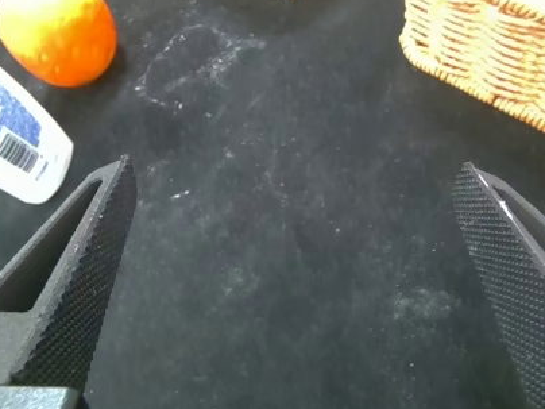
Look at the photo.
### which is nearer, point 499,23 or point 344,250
Point 499,23.

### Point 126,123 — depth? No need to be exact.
0.29 m.

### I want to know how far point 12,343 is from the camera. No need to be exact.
0.07 m.

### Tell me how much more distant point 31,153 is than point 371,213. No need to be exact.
0.05 m.

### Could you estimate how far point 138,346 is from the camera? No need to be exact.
0.22 m.

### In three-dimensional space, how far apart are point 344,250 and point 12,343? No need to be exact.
0.16 m.

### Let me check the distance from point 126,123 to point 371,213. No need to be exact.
0.18 m.

